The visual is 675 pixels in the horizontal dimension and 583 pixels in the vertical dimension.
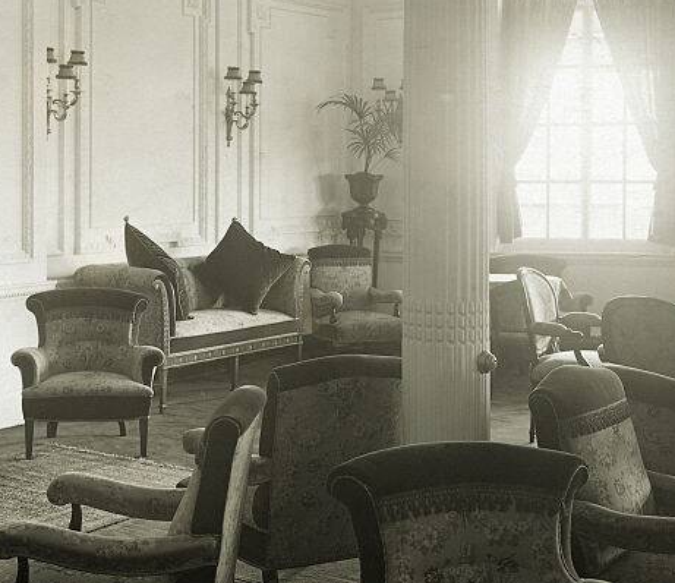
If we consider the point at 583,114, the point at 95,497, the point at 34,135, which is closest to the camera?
the point at 95,497

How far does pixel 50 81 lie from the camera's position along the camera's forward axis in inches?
304

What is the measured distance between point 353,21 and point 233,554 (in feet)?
26.6

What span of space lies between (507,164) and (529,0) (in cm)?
145

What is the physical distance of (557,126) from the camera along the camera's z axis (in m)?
10.5

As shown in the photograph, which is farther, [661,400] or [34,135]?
[34,135]

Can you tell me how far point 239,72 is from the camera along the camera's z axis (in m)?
9.31

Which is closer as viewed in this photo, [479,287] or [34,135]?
[479,287]

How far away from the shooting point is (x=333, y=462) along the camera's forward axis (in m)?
4.25

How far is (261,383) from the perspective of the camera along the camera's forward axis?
8479 millimetres

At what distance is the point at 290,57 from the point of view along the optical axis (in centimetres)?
1010

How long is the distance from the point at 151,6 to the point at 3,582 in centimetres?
591

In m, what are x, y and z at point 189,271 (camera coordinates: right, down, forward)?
(-1.12, -0.15, 8.79)

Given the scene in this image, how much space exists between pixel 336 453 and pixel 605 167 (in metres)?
6.82

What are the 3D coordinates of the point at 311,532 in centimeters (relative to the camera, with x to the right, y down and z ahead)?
(-10, 84, 422)

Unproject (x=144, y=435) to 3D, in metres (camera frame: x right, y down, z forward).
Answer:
(-1.05, 0.78, 6.37)

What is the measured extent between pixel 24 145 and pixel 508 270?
450 cm

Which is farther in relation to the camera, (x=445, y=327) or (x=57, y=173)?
(x=57, y=173)

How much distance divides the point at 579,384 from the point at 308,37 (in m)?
7.13

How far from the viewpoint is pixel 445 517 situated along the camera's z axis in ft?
10.1

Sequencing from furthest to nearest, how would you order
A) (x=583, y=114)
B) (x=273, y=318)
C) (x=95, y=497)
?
(x=583, y=114) → (x=273, y=318) → (x=95, y=497)

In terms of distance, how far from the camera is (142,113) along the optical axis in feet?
27.9

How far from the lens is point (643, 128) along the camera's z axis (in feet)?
33.0
